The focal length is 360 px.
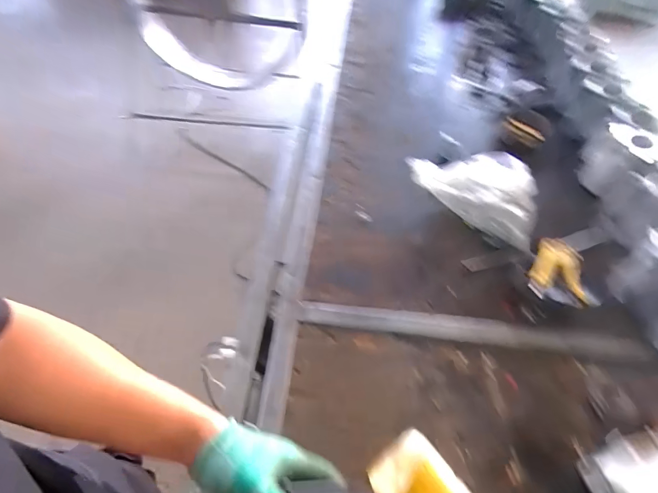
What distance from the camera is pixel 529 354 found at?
633 mm

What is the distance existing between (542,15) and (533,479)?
130.7 cm

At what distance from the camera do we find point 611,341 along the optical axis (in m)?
0.653

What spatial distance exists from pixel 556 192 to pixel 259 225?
4.028 ft

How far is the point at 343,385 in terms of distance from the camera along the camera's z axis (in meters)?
0.598

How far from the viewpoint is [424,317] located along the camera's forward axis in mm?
673

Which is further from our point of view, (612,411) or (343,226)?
(343,226)

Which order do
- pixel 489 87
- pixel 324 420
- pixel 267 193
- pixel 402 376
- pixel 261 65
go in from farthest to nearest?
pixel 261 65 > pixel 267 193 > pixel 489 87 > pixel 402 376 > pixel 324 420

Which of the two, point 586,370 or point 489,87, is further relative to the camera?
point 489,87

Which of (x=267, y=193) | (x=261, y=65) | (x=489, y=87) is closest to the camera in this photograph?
(x=489, y=87)

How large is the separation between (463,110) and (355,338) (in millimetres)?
802

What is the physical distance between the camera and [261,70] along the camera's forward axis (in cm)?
215.8

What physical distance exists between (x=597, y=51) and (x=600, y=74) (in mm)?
109

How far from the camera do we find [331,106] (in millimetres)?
1048

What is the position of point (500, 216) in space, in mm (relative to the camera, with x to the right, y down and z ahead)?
(383, -67, 808)

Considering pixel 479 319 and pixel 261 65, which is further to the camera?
pixel 261 65

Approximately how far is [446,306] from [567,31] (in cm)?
98.9

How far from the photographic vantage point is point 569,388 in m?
0.598

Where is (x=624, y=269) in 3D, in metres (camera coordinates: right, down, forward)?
(0.559, 0.043, 0.687)

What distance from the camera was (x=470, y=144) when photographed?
1.097m

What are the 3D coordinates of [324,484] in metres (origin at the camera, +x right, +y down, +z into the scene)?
(-0.004, 0.244, 0.371)

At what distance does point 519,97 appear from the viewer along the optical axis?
3.502 feet
